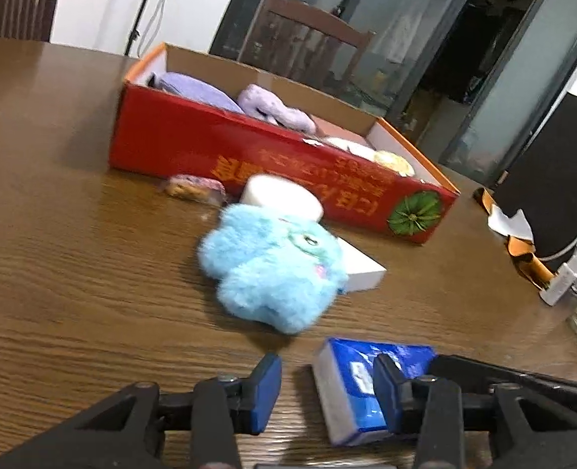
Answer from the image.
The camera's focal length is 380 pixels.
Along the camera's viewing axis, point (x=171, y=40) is 162.0 centimeters out.
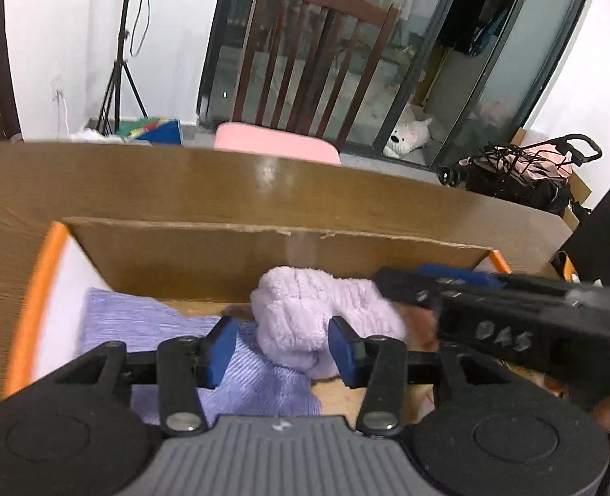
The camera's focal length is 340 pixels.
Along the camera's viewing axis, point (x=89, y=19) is 98.4 centimeters out.
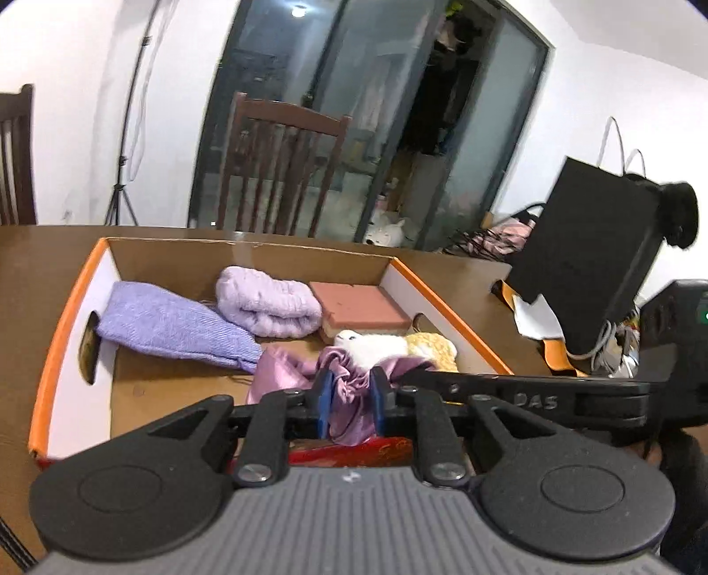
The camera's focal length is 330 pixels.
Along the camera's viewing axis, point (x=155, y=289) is 24.2 centimeters out.
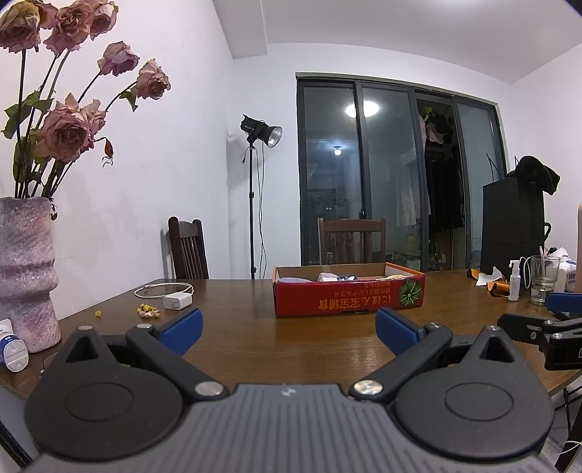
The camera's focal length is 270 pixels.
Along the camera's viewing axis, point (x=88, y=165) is 52.2 centimeters out.
